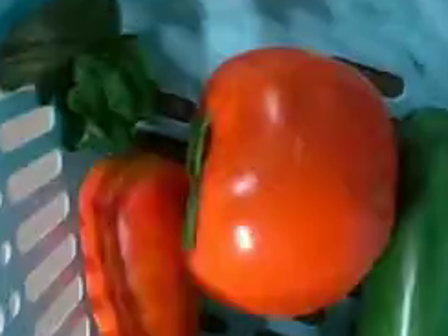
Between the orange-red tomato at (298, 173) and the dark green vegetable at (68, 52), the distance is 4 inches.
